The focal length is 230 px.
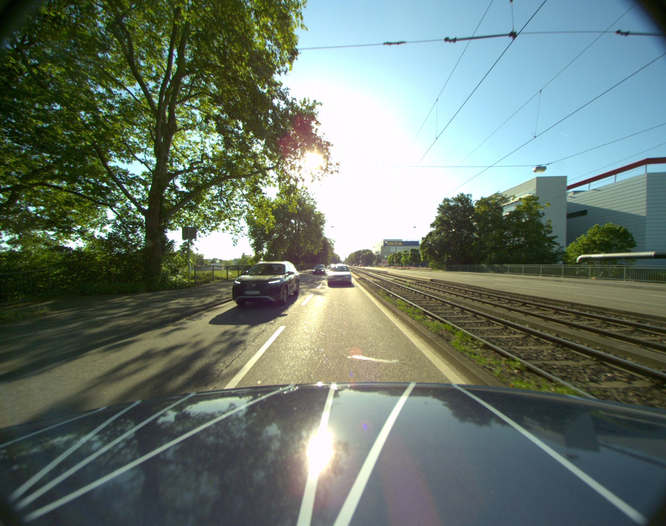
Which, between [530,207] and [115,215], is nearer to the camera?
[115,215]

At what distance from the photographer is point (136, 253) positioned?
1399 cm

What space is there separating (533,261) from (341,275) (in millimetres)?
30279

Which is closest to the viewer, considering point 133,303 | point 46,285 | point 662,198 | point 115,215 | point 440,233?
point 133,303

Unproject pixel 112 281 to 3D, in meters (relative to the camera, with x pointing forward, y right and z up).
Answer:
(12.04, -11.42, -0.83)

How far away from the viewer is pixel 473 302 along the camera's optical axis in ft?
35.9

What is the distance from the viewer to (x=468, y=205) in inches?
1806

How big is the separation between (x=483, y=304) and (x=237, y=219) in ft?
63.4

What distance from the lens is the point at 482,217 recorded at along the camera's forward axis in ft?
143

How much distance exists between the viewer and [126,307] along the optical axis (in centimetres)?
813

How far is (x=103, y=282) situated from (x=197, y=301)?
602 centimetres

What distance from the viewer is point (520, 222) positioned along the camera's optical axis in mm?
34703

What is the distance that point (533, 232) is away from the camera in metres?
34.2

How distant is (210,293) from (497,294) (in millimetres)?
14632

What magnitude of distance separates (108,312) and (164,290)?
4.41m

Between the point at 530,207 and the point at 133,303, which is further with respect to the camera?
the point at 530,207

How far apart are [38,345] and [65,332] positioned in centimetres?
90

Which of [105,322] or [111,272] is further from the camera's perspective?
[111,272]

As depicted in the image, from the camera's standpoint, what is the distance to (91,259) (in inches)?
516

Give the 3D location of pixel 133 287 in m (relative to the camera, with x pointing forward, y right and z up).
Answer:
(10.97, -9.44, -1.02)

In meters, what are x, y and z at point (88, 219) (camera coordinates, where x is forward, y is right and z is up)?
(14.19, -14.90, 2.81)

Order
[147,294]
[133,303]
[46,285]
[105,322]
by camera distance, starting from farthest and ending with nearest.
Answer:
[46,285], [147,294], [133,303], [105,322]

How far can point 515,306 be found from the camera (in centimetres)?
942
